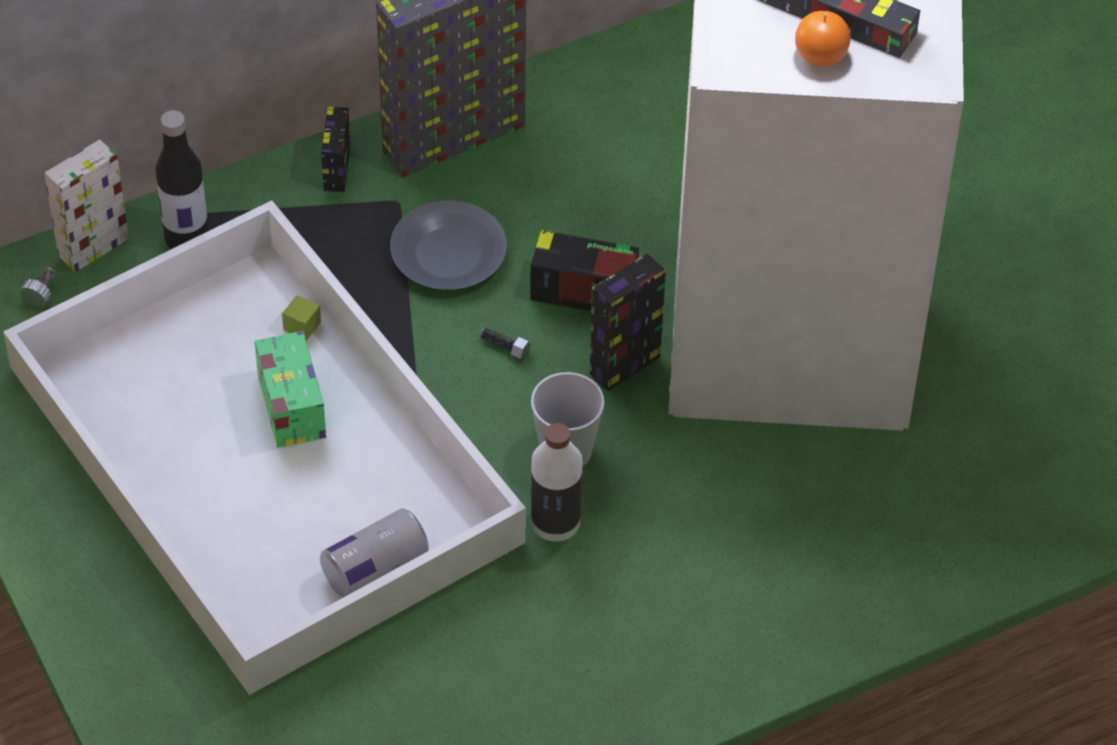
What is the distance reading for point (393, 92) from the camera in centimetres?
423.2

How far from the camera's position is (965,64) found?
176.98 inches

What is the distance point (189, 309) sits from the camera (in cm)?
419.8

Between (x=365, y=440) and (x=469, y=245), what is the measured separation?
0.351 metres

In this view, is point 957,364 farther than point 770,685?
Yes

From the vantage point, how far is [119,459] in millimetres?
4046

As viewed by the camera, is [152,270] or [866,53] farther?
[152,270]

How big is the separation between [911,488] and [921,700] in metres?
0.994

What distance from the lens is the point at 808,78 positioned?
363.1 centimetres

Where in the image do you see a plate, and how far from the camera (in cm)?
(448, 244), 427.1 cm

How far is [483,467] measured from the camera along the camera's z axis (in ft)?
12.984

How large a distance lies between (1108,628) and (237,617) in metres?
1.706

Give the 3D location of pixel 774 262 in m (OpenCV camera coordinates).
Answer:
(0.260, -0.133, 3.850)

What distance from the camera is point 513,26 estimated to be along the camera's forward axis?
13.914 feet

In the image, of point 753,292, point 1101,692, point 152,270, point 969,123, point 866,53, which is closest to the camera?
point 866,53

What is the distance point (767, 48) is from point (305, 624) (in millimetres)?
876

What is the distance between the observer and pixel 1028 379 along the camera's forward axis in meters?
4.151

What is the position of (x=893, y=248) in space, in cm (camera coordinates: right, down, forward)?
(40.0, -14.9, 381.5)
